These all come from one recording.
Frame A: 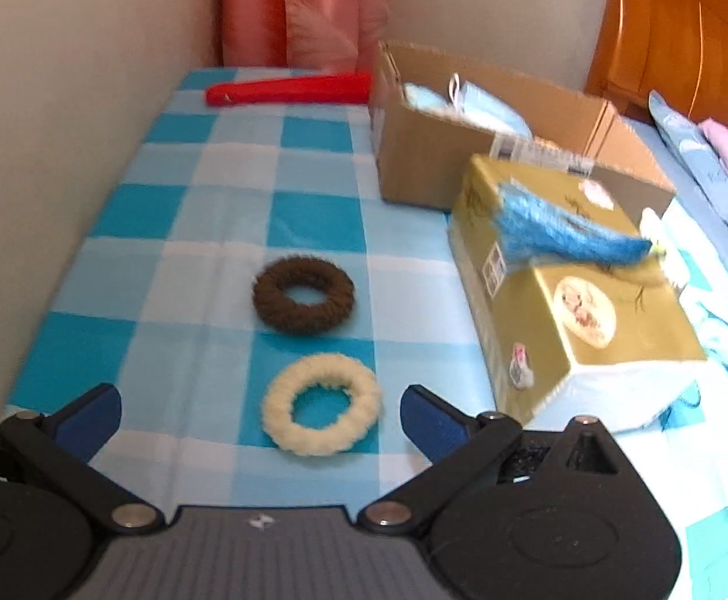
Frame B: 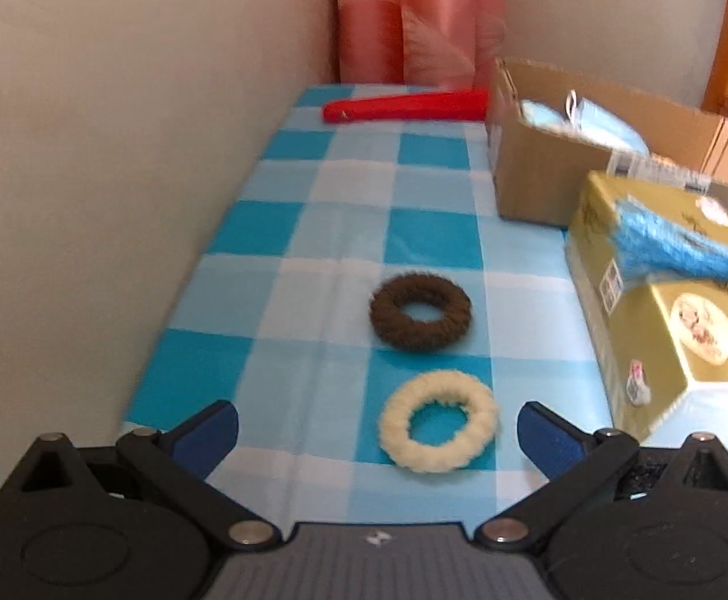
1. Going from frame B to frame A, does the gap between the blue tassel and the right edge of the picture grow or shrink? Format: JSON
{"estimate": "grow"}
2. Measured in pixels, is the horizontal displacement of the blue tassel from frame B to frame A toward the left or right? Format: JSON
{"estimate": "left"}
